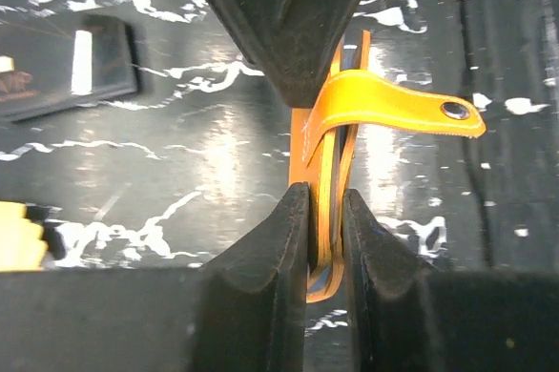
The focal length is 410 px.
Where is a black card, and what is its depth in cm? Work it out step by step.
Pixel: (59, 59)
Edge pixels: (50, 17), (67, 107)
Size in pixels = √((67 - 50)² + (107 - 17)²) = 92 px
Actual size ≈ 5.8 cm
Distance = focal length · actual size / size in pixels = 410 · 5.8 / 92 = 25.8 cm
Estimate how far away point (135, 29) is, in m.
0.281
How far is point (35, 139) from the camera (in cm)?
26.6
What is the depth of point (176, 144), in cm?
27.4
